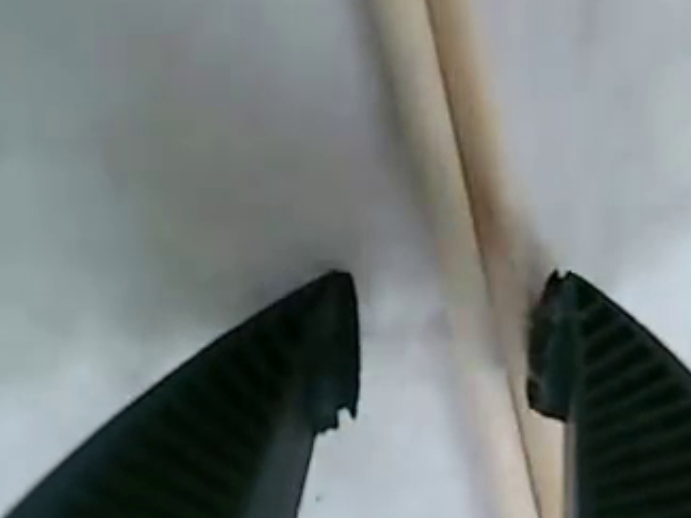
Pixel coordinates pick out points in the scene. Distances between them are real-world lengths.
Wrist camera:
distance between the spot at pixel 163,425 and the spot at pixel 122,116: 0.043 metres
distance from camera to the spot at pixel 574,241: 0.145 metres
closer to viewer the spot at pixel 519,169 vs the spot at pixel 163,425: The spot at pixel 163,425
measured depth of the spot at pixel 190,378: 0.114 metres
